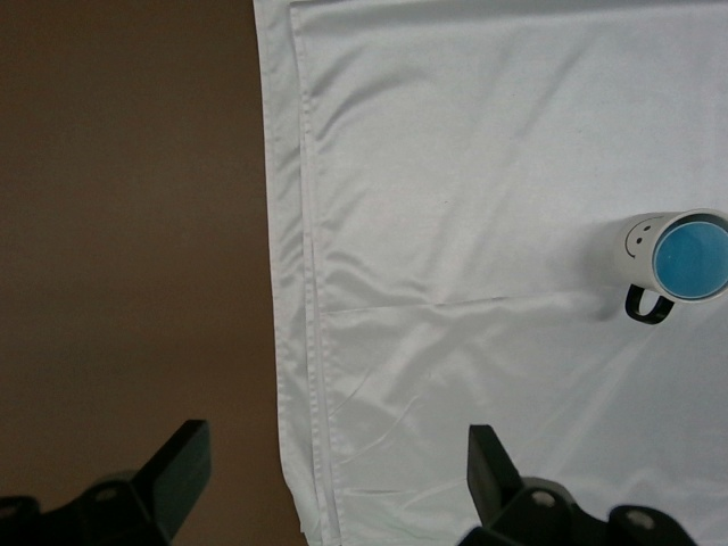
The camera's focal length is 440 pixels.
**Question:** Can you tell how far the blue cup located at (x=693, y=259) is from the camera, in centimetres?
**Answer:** 43.3

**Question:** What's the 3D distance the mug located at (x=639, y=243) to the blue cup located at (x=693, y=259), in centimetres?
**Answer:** 4.9

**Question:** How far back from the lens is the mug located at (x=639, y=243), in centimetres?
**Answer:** 45.2

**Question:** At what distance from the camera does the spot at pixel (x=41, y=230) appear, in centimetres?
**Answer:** 55.5

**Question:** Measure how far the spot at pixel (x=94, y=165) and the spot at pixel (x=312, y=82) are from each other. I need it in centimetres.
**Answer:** 28.8

